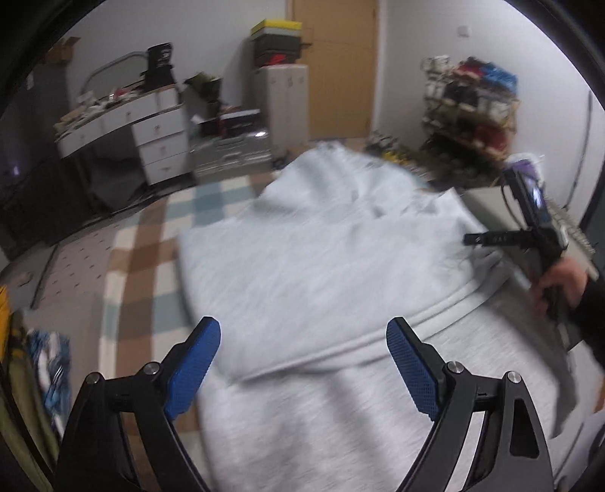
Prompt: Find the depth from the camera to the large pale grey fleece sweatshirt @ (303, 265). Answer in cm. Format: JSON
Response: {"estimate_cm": 25.5}

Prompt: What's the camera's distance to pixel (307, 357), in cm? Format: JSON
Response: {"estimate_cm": 17.6}

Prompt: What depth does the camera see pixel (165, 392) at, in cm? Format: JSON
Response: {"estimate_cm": 5.9}

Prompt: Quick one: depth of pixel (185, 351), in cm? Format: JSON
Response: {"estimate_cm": 8.0}

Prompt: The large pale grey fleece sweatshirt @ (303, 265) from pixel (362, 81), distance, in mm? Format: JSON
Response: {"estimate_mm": 2375}

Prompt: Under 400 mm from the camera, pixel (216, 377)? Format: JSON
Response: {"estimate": true}

